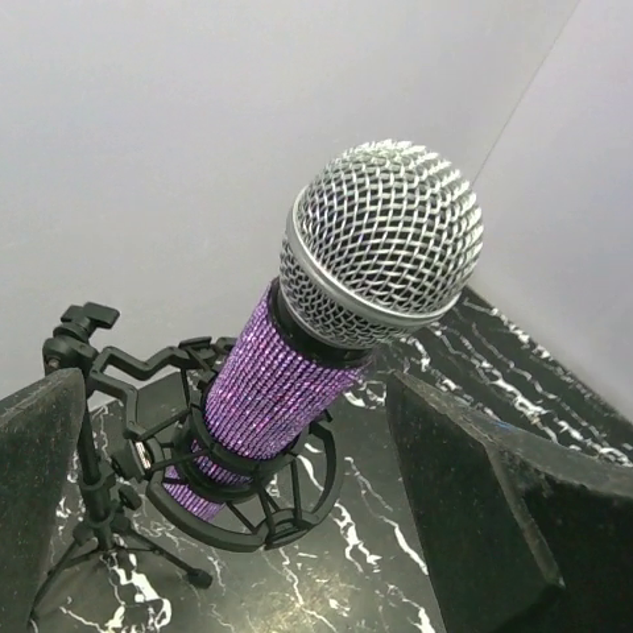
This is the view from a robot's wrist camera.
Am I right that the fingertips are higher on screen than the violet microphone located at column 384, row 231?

no

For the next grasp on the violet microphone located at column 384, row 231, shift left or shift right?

right

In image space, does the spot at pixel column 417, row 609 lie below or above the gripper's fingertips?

below

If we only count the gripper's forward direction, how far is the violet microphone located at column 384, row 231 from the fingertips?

0.4 in

